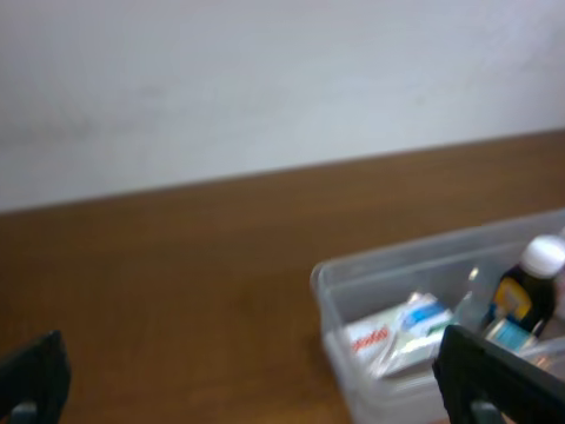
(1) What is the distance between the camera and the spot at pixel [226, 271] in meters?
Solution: about 0.497 metres
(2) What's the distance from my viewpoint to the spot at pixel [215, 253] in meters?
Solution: about 0.526 metres
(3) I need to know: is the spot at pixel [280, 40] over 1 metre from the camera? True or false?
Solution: false
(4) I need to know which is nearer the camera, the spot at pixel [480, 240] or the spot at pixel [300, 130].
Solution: the spot at pixel [480, 240]
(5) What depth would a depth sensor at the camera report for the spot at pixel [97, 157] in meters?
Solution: about 0.614 metres
